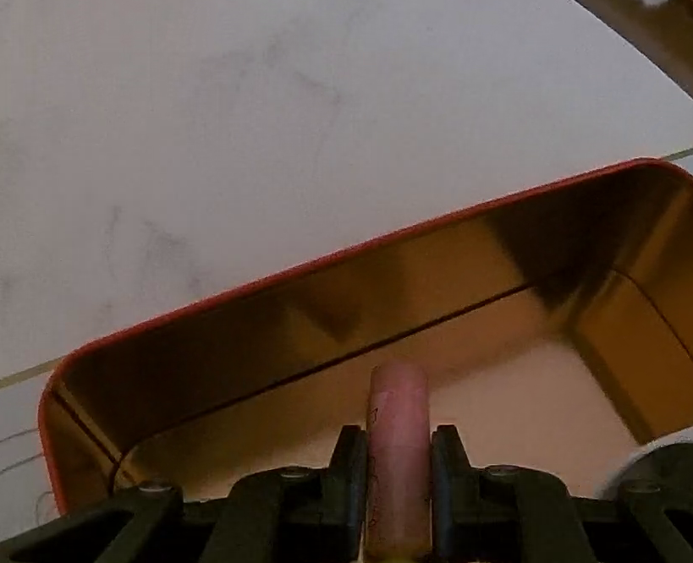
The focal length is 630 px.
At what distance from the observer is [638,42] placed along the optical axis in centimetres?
167.5

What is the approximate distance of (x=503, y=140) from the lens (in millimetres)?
262

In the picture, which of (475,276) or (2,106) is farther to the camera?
(2,106)

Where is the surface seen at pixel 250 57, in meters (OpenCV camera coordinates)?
(-0.047, -0.108, 0.292)

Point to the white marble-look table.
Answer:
(201, 90)

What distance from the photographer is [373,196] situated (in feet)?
0.789

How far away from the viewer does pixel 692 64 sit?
1.635 meters

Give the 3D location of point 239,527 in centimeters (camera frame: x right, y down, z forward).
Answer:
(-1.6, 3.5, 8.6)

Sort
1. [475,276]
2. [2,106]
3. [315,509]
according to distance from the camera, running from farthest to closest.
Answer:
[2,106]
[475,276]
[315,509]

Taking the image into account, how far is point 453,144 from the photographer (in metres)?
0.259

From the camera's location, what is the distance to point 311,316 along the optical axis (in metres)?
0.159

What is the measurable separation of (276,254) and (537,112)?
0.461 ft

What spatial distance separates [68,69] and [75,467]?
0.765ft

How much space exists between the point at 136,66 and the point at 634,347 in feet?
0.834

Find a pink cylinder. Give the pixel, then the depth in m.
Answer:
(398, 454), 0.149 m

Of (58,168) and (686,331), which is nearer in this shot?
(686,331)

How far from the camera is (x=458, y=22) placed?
317 millimetres

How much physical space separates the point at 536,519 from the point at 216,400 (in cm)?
10.6

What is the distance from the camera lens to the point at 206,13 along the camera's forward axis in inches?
12.46
